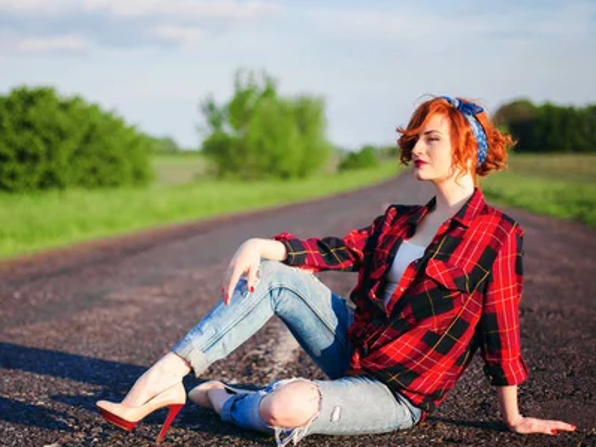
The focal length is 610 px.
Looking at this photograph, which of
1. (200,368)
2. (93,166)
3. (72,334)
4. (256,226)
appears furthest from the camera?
(93,166)

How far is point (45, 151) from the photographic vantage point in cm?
1970

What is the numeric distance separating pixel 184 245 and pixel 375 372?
820 centimetres

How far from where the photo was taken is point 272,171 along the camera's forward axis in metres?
42.4

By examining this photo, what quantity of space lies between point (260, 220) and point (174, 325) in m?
11.3

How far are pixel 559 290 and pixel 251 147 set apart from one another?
33824 millimetres

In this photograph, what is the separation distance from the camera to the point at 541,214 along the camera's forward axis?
1865 centimetres

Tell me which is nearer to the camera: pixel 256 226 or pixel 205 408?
pixel 205 408

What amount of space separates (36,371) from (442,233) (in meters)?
2.63

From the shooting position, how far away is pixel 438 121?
8.43 feet

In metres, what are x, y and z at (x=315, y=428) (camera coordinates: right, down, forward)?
(0.07, 0.84, 2.47)

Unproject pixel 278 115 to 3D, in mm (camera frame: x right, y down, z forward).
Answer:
(-1395, -7443, 42352)

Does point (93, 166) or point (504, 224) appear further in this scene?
point (93, 166)

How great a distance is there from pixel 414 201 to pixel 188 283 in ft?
54.9

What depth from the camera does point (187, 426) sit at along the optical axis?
2821 mm

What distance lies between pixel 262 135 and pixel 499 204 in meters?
19.5

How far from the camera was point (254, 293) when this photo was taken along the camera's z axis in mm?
2594

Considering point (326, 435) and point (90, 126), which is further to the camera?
point (90, 126)

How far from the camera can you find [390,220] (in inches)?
112

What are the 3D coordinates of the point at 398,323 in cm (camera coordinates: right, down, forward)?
(41, 41, 252)

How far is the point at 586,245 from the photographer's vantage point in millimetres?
10786

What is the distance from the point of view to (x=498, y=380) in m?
2.54

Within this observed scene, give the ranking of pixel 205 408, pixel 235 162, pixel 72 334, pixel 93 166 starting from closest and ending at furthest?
pixel 205 408
pixel 72 334
pixel 93 166
pixel 235 162
